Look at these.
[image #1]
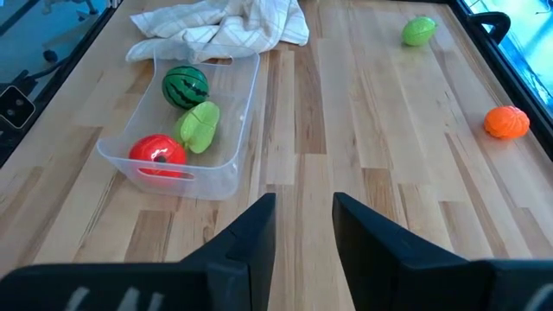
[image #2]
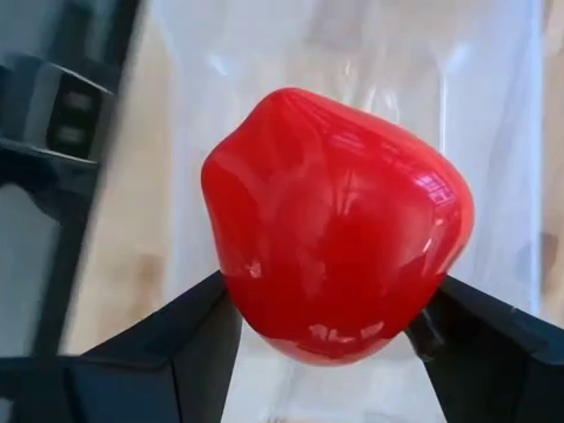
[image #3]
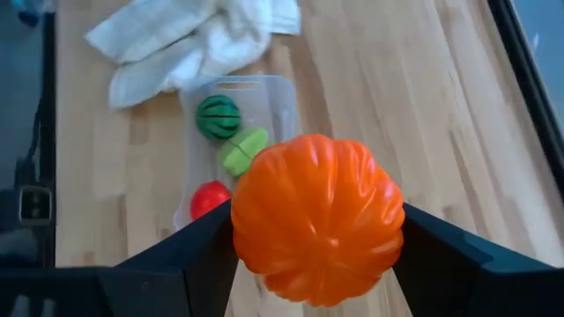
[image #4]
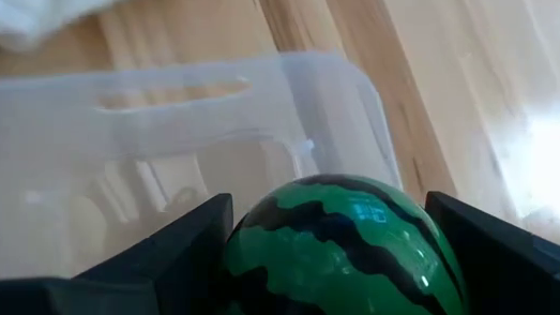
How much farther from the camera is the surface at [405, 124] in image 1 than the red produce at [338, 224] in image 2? 35 cm
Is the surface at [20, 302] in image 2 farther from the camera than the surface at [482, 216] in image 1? no
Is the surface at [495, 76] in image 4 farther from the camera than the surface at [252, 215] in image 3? yes
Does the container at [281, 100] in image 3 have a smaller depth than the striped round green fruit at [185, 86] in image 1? no
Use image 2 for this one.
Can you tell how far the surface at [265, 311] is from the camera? 8 cm
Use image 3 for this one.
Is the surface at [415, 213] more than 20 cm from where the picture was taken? no
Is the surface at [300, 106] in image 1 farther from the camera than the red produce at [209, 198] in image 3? yes
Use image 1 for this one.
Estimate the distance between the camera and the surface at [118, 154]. 36 cm
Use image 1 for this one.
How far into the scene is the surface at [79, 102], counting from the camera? 40 cm
